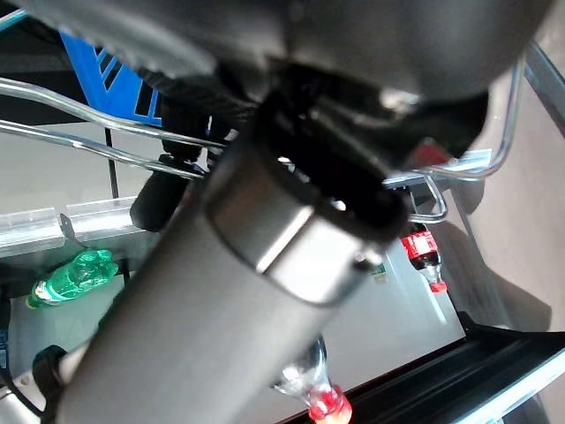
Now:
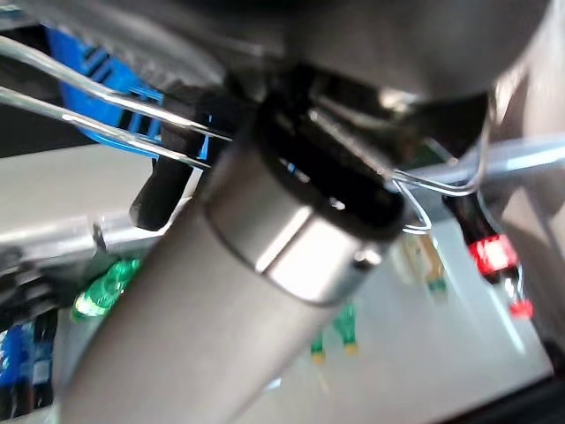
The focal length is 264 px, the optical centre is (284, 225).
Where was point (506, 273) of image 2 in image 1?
[429, 259]
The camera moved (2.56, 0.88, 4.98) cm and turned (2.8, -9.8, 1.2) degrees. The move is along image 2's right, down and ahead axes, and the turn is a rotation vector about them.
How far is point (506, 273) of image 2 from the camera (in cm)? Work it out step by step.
Match in image 1: (429, 259)
Lens distortion: small
With the camera's turn undone = (429, 259) rotated by (-2.8, 9.8, -1.2) degrees = (497, 273)
Disparity in x = 497 - 506 = -9 px, too small to triangulate
Depth by eye: about 37.2 cm
